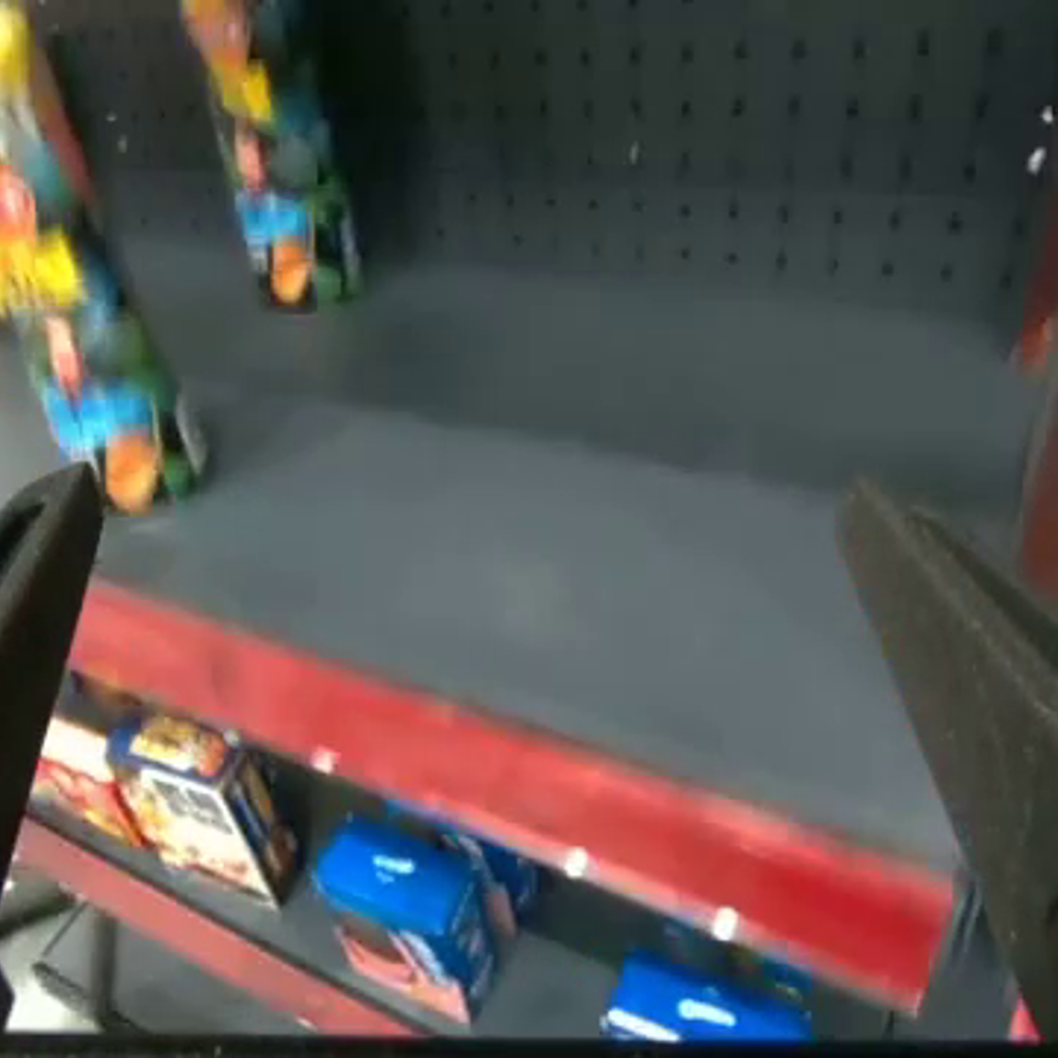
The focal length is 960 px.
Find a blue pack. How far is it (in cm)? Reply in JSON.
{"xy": [668, 1009], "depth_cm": 50.9}
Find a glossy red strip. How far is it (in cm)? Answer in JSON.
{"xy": [844, 909], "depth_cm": 28.1}
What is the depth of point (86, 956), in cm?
112.5
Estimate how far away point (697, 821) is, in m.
0.298
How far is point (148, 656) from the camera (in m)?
0.415
